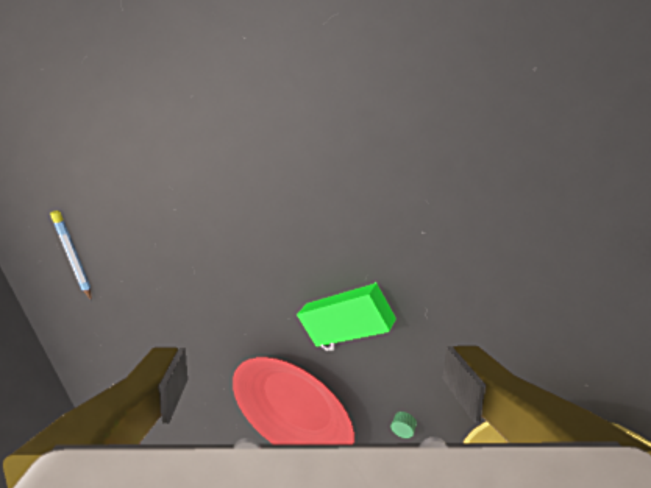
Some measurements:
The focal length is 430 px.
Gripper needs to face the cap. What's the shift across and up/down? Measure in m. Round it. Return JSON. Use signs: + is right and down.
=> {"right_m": 0.10, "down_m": 0.17}
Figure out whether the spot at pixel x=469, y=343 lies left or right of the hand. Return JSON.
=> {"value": "right"}
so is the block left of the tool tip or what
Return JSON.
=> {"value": false}
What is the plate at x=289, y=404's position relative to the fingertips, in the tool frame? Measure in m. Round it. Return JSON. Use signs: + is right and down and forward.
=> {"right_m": 0.00, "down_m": 0.20, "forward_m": 0.28}
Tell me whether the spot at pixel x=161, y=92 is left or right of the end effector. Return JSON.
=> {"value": "left"}
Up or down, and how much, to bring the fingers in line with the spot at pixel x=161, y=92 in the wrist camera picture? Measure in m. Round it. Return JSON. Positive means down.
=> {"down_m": -0.11}
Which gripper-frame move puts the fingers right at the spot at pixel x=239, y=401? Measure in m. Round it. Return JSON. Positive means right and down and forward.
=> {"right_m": -0.06, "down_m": 0.20, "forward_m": 0.30}
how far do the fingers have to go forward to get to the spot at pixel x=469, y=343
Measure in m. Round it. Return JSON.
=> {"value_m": 0.17}
